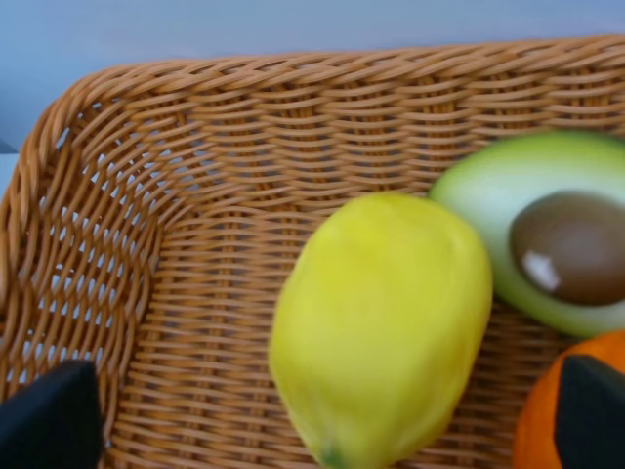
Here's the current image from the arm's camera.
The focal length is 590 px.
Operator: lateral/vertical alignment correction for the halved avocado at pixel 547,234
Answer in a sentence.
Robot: The in-plane displacement between the gripper axis and the halved avocado at pixel 547,234 amounts to 2.5 in to the right and 0.4 in up.
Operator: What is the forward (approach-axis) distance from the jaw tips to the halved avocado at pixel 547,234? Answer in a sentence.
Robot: Ignoring sideways offset, the halved avocado at pixel 547,234 is ahead of the fingertips along the approach axis by 2.3 in.
